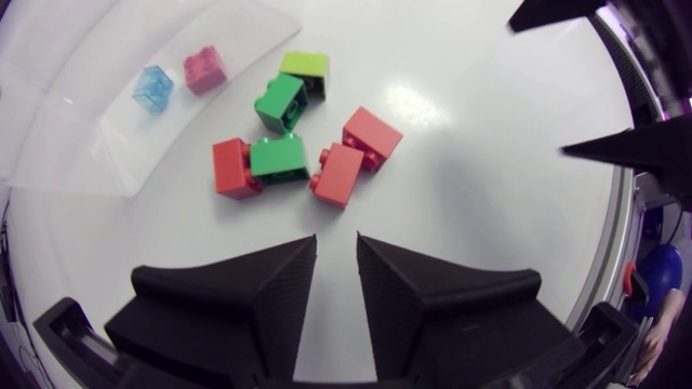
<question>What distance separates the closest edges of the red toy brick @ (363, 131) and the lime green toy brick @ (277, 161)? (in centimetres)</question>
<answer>Around 2.3 centimeters</answer>
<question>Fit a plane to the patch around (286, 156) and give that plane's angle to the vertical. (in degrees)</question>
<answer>Around 90 degrees</answer>
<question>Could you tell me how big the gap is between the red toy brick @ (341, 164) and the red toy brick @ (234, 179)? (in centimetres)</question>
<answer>Around 3.3 centimeters</answer>
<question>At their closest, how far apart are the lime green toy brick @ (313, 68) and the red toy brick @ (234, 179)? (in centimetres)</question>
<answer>Around 5.3 centimeters</answer>
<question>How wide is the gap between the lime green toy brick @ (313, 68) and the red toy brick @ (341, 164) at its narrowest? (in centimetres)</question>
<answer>Around 4.8 centimeters</answer>
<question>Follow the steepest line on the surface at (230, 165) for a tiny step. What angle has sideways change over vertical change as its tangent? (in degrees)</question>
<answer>Around 89 degrees</answer>
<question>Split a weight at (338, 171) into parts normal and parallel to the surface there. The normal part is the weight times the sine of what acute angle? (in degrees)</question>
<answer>Around 88 degrees</answer>
